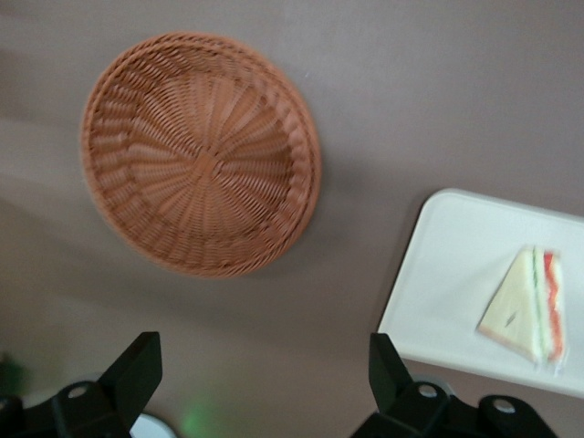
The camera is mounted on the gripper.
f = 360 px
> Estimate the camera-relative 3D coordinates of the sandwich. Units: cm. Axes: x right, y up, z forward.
(29.7, -10.4, 44.4)
